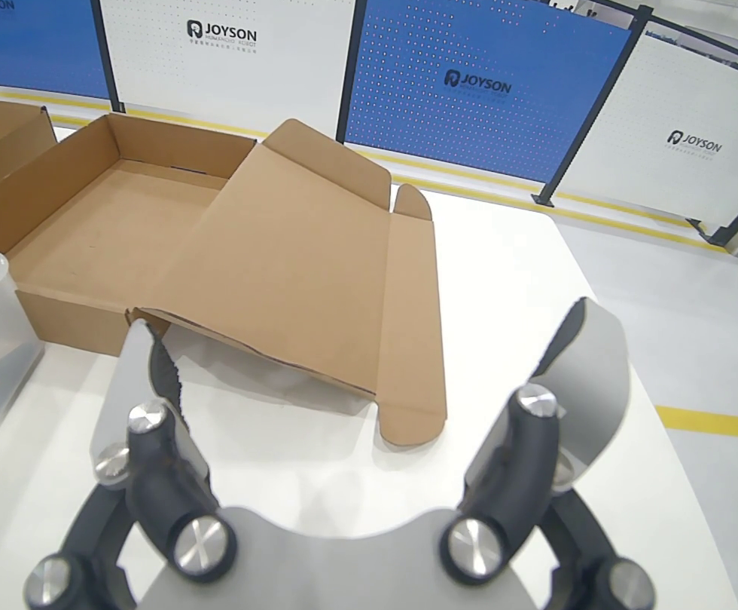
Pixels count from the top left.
As far as I can tell, pixel [75, 462] is 233 mm from the camera.
Of the pair pixel [418, 424] and pixel [428, 10], the one farther out is pixel [428, 10].
The distance between the camera and pixel [390, 436] comes out to 283 mm.
Measured from the camera, the farther of pixel [485, 67] and pixel [319, 345] is pixel [485, 67].
From the lens, pixel [482, 420] is about 329 mm away.
